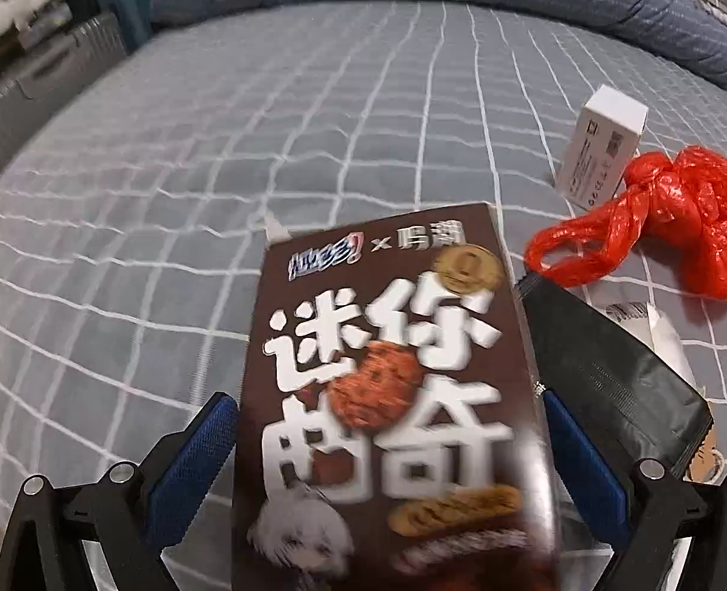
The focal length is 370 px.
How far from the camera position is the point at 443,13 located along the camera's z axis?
1.742 feet

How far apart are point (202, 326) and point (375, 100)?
0.252 m

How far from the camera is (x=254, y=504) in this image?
89mm

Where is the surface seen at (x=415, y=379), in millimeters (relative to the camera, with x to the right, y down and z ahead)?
(14, 23, 96)

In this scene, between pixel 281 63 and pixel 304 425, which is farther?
pixel 281 63

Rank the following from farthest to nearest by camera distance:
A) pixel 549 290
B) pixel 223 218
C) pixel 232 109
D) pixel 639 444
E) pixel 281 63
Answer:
pixel 281 63
pixel 232 109
pixel 223 218
pixel 549 290
pixel 639 444

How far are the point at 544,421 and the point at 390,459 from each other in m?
0.041

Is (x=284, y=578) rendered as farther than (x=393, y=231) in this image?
No

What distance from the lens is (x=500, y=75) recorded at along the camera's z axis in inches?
13.55

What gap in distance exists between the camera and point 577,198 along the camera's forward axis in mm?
201

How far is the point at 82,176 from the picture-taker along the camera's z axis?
11.25 inches

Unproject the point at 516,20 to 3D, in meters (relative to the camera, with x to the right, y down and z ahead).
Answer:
(0.287, -0.537, 0.519)

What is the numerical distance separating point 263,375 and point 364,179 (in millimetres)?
163

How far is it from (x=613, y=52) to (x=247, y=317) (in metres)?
0.751

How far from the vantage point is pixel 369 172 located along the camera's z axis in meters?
0.239

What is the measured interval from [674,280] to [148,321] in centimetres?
32.3

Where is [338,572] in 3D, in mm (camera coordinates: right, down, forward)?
(-7, 68, 72)

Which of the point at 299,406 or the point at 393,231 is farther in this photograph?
the point at 393,231

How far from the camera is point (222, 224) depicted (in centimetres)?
22.1

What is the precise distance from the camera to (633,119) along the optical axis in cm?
15.0

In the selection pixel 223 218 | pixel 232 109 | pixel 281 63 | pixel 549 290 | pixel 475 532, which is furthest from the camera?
pixel 281 63

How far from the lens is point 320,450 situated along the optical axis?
9.2 cm

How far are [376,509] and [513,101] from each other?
14.11 inches
